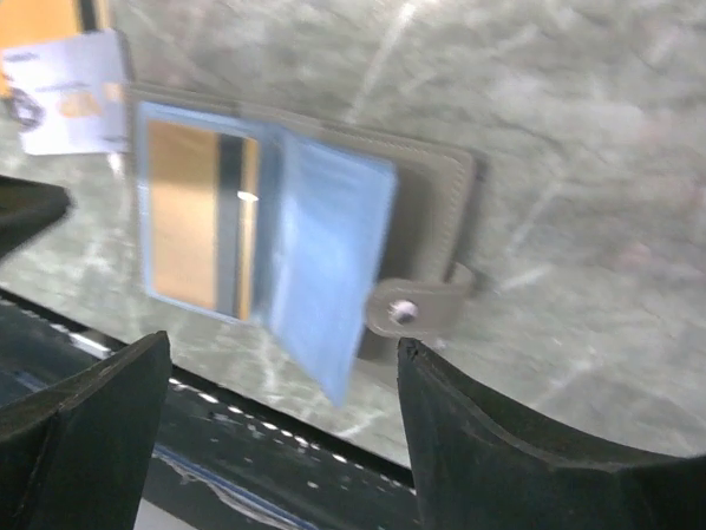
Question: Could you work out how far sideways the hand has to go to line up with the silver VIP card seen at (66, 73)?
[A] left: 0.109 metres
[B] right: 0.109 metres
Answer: A

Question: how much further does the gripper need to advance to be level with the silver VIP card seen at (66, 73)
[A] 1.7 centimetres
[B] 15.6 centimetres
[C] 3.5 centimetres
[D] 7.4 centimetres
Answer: B

